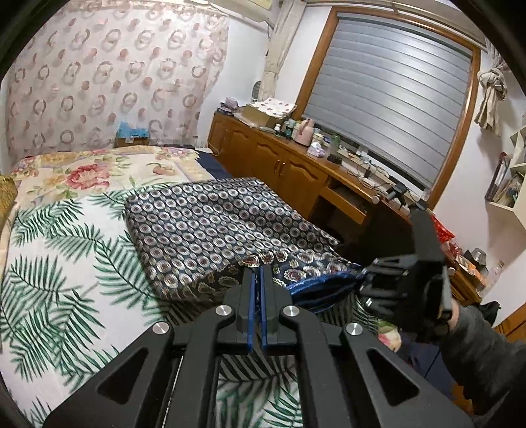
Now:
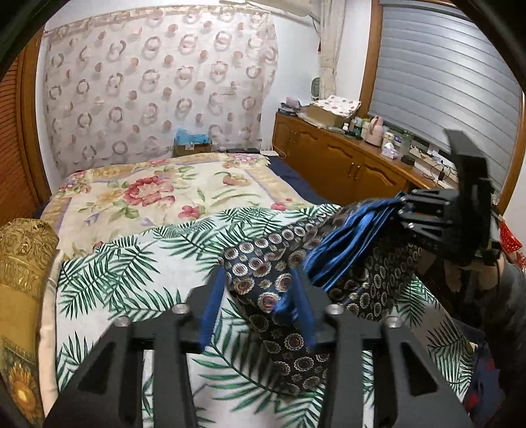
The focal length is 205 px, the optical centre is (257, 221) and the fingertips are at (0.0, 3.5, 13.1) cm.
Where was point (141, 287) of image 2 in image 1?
[70, 223]
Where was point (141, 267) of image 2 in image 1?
[72, 212]
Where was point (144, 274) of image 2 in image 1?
[73, 215]
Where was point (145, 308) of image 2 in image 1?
[69, 235]
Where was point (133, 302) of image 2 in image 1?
[63, 232]
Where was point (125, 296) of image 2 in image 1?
[58, 229]
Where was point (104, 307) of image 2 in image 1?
[43, 236]
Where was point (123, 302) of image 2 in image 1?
[56, 232]
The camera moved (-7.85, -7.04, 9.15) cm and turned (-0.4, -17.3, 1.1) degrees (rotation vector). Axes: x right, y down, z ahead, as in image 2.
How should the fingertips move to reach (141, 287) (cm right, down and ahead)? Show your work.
Same point in image 1: (70, 223)
Lens distortion: too large to triangulate
Estimated depth ≈ 20.2 cm
Right of the camera ≈ -13.6 cm
Down from the camera ≈ 7.7 cm
From the fingertips = (right, down, depth) − fingertips = (-13.6, 7.7, 20.2) − (0.0, 3.5, 13.1) = (-13.6, 4.2, 7.1) cm
Between the fingers? no
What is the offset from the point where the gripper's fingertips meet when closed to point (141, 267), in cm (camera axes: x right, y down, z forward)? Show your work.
Same point in image 1: (72, 212)
Lens distortion: too large to triangulate
Estimated depth ≈ 22.3 cm
Right of the camera ≈ -14.6 cm
Down from the camera ≈ 5.8 cm
From the fingertips = (right, down, depth) − fingertips = (-14.6, 5.8, 22.3) − (0.0, 3.5, 13.1) = (-14.6, 2.3, 9.2) cm
Between the fingers? no
